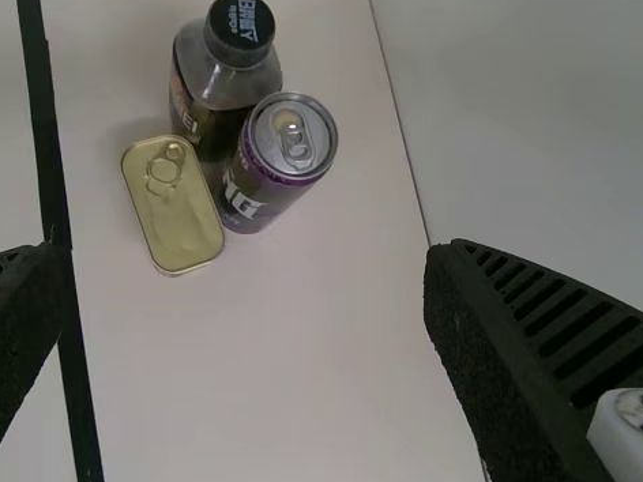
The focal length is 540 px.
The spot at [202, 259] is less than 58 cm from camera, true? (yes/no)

Yes.

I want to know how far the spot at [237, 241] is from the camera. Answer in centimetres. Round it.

Its depth is about 44 cm.

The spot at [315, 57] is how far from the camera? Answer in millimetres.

The depth is 495 mm.

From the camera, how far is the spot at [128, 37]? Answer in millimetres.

I'd say 441 mm.

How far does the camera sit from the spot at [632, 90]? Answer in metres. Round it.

It's 0.30 m away.

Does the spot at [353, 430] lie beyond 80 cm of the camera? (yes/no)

No.

